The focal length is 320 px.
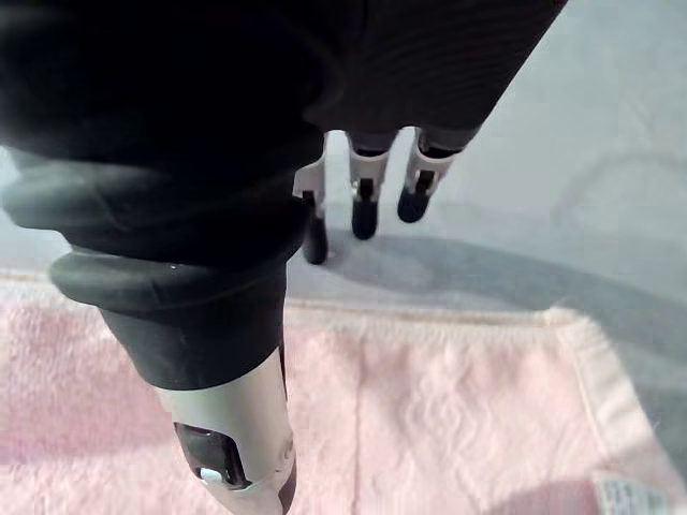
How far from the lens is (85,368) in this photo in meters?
0.154

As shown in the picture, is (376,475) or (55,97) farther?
(376,475)

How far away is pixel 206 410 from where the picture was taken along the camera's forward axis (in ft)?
0.223

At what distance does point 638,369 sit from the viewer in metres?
0.188

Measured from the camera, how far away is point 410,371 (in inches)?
6.78

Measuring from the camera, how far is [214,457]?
0.244 ft

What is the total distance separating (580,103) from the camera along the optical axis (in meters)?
0.172

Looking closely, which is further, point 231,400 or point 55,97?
point 231,400

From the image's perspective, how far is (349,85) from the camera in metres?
0.064

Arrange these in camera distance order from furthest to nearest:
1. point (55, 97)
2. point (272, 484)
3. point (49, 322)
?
point (49, 322), point (272, 484), point (55, 97)

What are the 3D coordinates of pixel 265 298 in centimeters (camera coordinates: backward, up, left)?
(-6.3, -0.5, 1.3)

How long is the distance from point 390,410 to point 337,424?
0.028m

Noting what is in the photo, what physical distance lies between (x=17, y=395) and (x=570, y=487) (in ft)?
0.906

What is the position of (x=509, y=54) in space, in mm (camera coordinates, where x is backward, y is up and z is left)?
(-60, 40, -33)

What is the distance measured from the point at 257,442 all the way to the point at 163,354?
0.033 m

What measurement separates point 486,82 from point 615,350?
0.639ft

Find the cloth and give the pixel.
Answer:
[429,420]

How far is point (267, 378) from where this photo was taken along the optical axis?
7.3cm
